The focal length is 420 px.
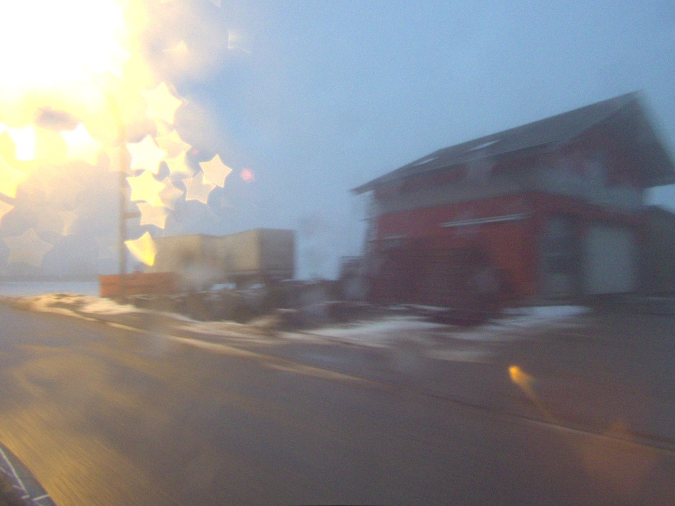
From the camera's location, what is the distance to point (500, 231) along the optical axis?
14.5m

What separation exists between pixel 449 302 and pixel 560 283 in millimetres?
6220

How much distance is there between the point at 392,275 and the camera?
1235 cm

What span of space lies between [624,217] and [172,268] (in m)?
18.7

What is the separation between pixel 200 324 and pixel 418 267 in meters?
7.40

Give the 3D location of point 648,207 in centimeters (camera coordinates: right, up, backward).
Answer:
(1377, 194, -1856)

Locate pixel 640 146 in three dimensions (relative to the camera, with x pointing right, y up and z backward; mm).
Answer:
(12516, 4285, -17276)

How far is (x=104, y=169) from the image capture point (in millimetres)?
2863

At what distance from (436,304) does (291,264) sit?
847cm

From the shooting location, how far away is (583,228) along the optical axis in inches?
598

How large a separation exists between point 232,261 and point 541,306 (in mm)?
12847

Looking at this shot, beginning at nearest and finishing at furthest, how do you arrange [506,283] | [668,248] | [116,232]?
1. [506,283]
2. [116,232]
3. [668,248]

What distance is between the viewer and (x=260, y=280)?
686 inches

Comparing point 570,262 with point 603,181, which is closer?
point 570,262

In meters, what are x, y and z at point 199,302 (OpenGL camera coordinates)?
(-4.89, -1.71, -14.98)

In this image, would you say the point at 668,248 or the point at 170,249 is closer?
the point at 170,249

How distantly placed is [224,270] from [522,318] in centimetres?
1286

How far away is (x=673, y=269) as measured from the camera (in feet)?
64.6

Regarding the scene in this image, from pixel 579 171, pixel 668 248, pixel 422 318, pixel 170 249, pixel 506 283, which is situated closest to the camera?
pixel 422 318

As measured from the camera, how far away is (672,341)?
277 inches

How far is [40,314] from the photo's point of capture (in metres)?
12.0

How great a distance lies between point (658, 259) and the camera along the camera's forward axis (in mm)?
18880

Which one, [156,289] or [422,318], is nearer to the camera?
[422,318]
